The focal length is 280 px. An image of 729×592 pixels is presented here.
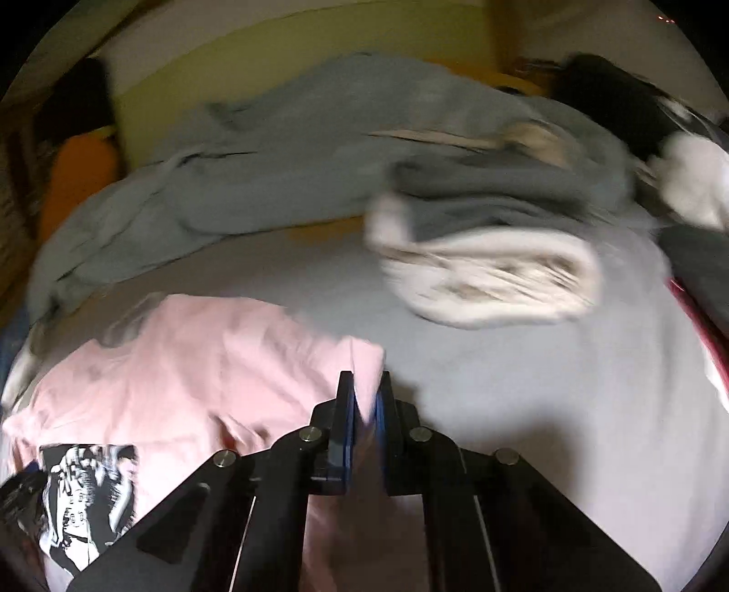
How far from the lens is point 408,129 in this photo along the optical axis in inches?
15.65

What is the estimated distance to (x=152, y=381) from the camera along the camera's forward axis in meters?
0.189

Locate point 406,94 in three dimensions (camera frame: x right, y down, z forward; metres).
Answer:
(0.084, -0.420, 0.429)

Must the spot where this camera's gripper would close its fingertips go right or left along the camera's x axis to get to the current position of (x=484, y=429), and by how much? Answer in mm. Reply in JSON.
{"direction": "right", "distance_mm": 64}

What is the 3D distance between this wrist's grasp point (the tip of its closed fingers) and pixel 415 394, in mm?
44

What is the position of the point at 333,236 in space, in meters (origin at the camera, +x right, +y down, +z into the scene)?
(-0.036, -0.088, 0.332)

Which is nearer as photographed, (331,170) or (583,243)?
(583,243)

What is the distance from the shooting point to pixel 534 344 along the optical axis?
0.533 feet

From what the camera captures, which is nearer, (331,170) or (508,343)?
(508,343)

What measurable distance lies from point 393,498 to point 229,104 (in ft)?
3.340

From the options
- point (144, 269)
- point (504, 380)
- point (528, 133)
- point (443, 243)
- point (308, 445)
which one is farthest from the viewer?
point (144, 269)

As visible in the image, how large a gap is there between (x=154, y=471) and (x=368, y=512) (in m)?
0.148

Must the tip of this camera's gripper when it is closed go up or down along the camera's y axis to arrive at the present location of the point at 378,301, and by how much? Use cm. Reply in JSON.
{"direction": "up", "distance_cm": 4.3}

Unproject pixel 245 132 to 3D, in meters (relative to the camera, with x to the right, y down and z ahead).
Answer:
(-0.299, -0.448, 0.564)

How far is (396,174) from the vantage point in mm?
253

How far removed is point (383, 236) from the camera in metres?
0.229

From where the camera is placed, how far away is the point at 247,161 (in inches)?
16.06

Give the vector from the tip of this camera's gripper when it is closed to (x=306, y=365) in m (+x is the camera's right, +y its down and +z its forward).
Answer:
(-0.036, -0.002, 0.038)

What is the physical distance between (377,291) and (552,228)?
154 millimetres

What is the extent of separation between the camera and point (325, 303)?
0.785ft

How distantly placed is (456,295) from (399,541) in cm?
16.3

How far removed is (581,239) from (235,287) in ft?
1.112

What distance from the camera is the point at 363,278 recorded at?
258 millimetres

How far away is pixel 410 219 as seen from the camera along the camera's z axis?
21.5 centimetres

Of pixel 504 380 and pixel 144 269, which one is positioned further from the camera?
pixel 144 269

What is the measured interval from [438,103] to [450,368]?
477mm

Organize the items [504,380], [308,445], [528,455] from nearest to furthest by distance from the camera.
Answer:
[308,445] < [528,455] < [504,380]
